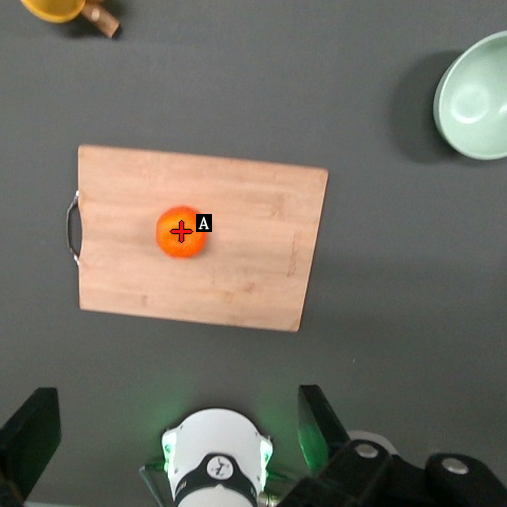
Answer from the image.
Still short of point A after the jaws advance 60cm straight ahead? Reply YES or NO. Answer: NO.
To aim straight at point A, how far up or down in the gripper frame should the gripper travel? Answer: Up: 6.4cm.
